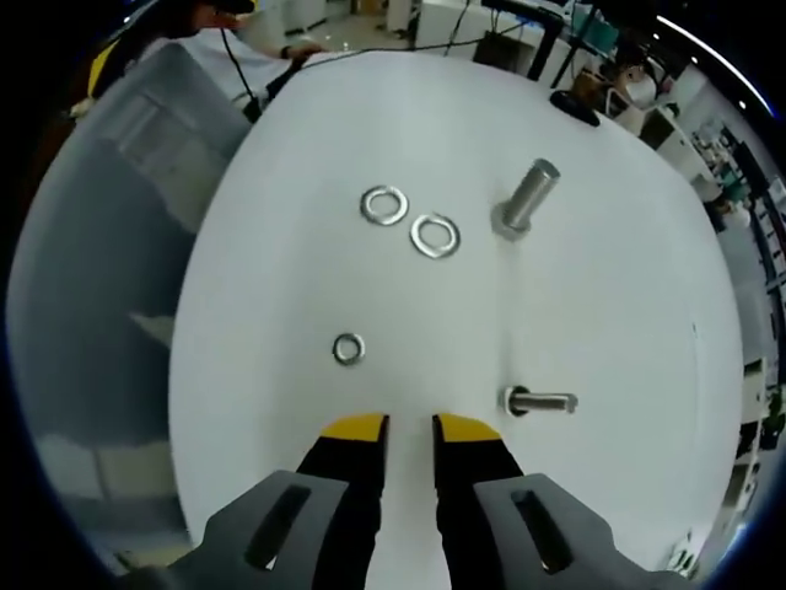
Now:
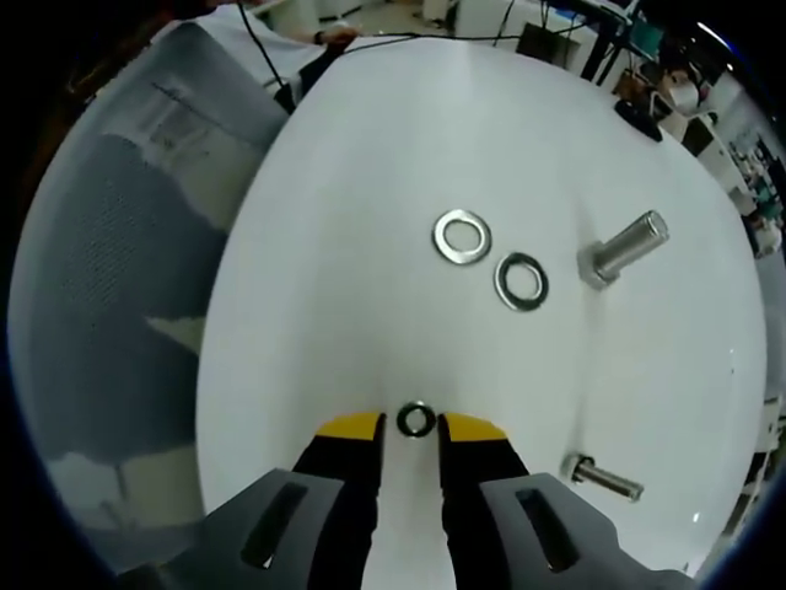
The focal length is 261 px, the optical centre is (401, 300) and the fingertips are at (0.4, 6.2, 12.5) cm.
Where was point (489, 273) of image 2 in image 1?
[406, 231]
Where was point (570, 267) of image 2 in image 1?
[483, 223]
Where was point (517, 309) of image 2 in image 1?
[434, 259]
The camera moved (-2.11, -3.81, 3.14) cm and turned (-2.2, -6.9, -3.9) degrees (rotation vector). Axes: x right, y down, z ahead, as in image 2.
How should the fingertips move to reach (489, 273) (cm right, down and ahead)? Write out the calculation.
Same point in image 1: (406, 231)
Lens distortion: small
Corrected for the turn = (406, 231) rotated by (2.2, 6.9, 3.9) degrees = (443, 221)
Disparity in y = 221 - 273 = -52 px
Pixels from centre = 221 - 300 = -79 px
Depth = (focal length * move down - pixels from centre * move ahead) / disparity = (261 * (-3.81) - (-79) * 3.14) / (-52) = (-994.41 - (-248.06)) / (-52) = -746.35 / (-52) = 14.4 cm
Right of the camera: about 5.0 cm
Down from the camera: about -1.5 cm
Offset = (right, down, depth) - fingertips = (5.0, -1.5, 14.4) - (0.4, 6.2, 12.5) = (4.6, -7.7, 1.9) cm
Between the fingers? no
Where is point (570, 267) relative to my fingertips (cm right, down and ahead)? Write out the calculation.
Same point in image 1: (483, 223)
Lens distortion: large, but it mostly cancels out here
Corrected for the turn = (483, 223) rotated by (2.2, 6.9, 3.9) degrees = (526, 215)
Disparity in y = 215 - 267 = -52 px
Pixels from centre = 215 - 300 = -85 px
Depth = (focal length * move down - pixels from centre * move ahead) / disparity = (261 * (-3.81) - (-85) * 3.14) / (-52) = (-994.41 - (-266.9)) / (-52) = -727.51 / (-52) = 14.0 cm
Right of the camera: about 10.7 cm
Down from the camera: about -2.1 cm
Offset = (right, down, depth) - fingertips = (10.7, -2.1, 14.0) - (0.4, 6.2, 12.5) = (10.3, -8.3, 1.5) cm
Between the fingers? no
